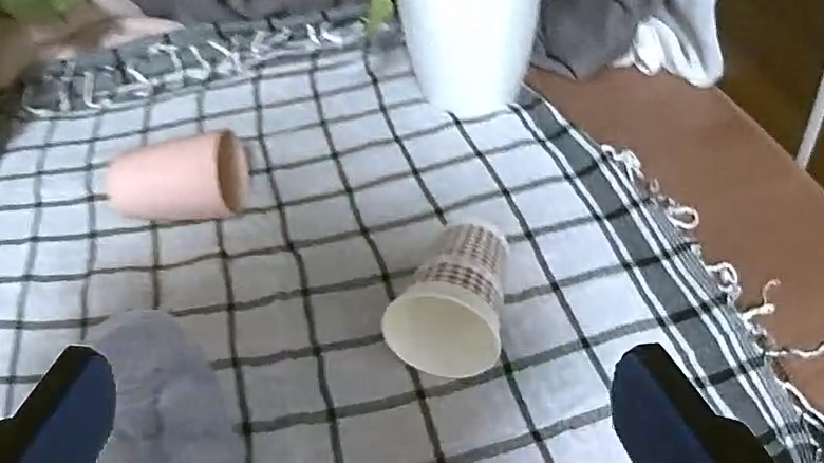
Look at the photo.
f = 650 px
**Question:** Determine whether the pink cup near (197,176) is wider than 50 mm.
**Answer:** yep

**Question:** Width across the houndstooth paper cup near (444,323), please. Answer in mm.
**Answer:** 61

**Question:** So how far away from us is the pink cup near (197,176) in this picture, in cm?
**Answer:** 50.1

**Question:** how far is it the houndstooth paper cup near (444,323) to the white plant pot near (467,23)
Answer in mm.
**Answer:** 280

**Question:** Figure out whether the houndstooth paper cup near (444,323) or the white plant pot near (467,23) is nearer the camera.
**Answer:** houndstooth paper cup

